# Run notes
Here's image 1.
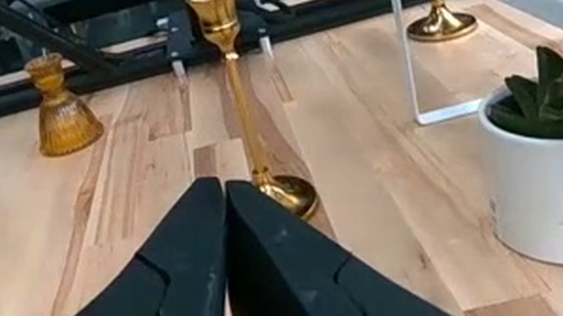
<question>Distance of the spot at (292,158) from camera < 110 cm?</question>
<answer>Yes.</answer>
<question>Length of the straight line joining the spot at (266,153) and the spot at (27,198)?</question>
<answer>22 cm.</answer>
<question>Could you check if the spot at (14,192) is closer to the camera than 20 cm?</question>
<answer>No.</answer>
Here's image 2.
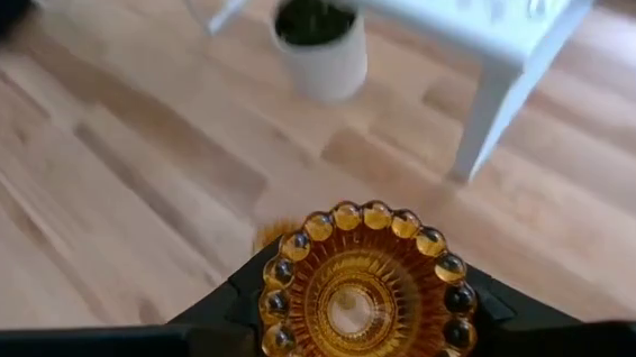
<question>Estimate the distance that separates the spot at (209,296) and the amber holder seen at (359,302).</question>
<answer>3 cm.</answer>
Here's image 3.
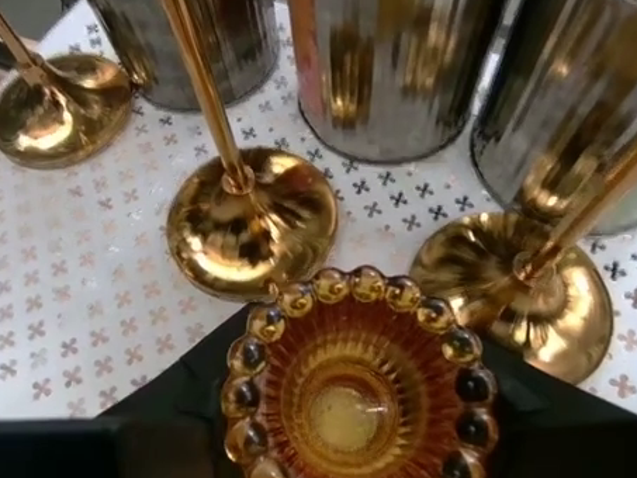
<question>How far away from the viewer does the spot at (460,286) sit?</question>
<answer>15 cm.</answer>
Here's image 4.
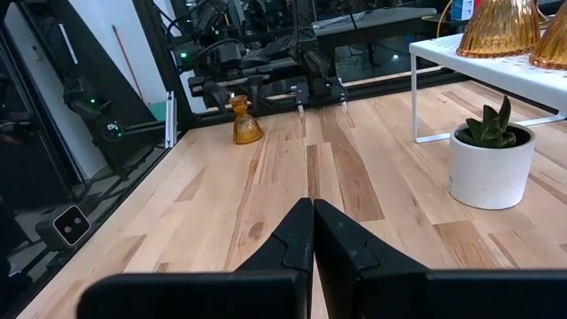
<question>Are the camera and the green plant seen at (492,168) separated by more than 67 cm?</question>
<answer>No.</answer>
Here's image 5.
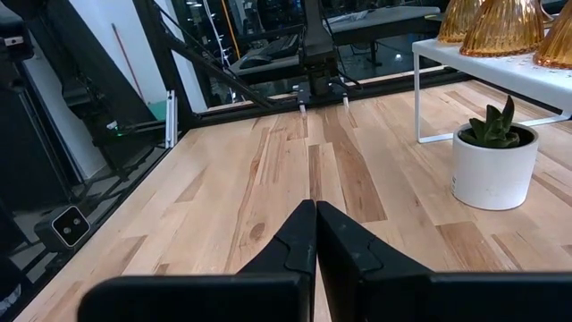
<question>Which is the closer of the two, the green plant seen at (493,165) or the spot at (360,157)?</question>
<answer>The green plant seen at (493,165).</answer>
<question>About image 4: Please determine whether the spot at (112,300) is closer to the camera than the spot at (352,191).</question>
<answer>Yes.</answer>
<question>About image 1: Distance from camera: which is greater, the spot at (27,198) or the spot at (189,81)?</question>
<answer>The spot at (189,81).</answer>
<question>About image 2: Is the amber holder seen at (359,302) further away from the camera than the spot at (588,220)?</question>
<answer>No.</answer>
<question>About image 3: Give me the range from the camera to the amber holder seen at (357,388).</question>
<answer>8 cm.</answer>
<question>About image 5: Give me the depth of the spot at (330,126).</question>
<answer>61 cm.</answer>
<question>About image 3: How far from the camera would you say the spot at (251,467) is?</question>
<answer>6 cm.</answer>
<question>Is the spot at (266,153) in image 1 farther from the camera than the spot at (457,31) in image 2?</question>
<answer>Yes.</answer>
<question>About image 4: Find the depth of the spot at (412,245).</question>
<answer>29 cm.</answer>
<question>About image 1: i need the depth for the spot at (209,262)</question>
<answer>7 cm.</answer>
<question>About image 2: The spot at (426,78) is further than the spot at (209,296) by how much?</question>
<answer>27 cm.</answer>
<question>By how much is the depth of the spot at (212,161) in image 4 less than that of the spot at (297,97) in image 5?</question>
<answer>21 cm.</answer>
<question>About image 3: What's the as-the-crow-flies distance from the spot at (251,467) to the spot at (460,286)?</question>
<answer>11 cm.</answer>
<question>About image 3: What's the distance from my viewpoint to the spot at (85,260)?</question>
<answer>18 cm.</answer>
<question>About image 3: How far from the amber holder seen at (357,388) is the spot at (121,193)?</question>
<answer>15 cm.</answer>
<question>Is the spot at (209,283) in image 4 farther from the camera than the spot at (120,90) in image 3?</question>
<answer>No.</answer>
